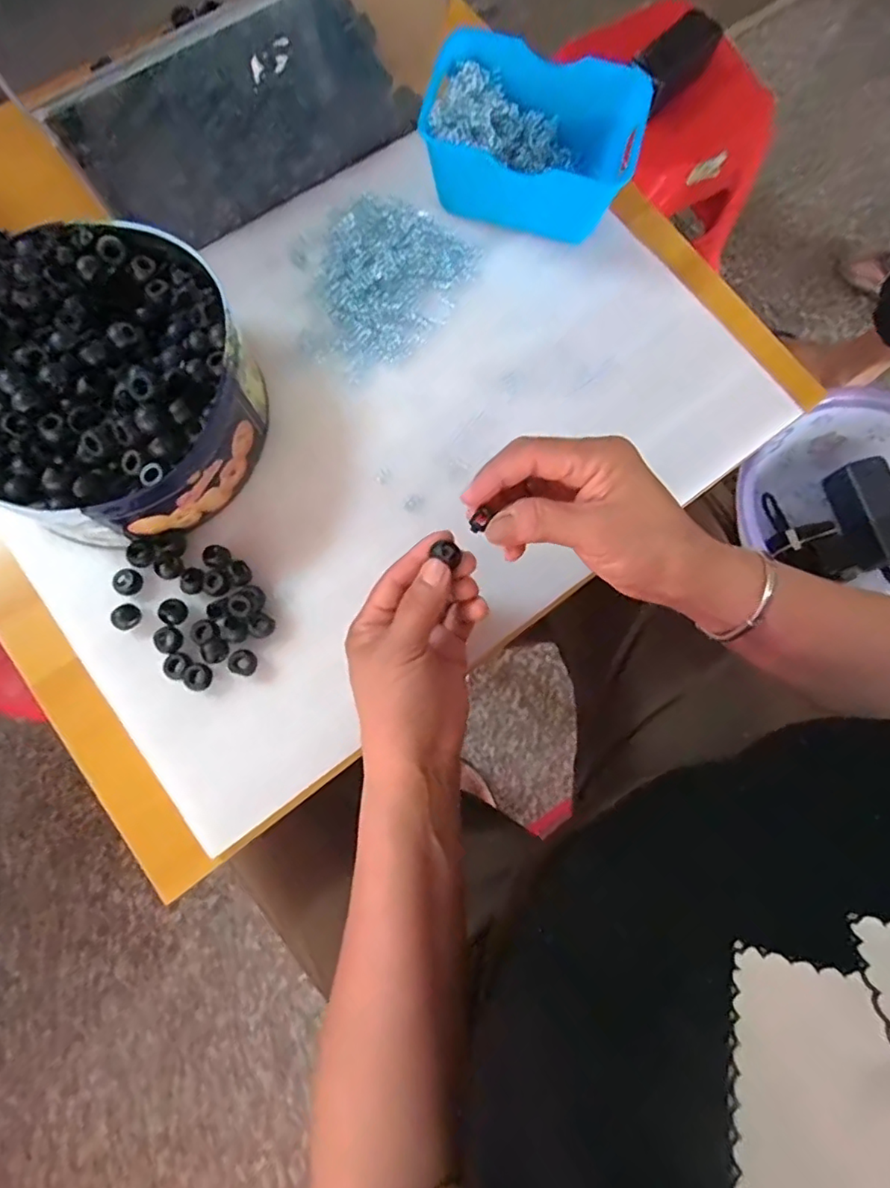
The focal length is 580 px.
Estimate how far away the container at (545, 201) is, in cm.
42.9
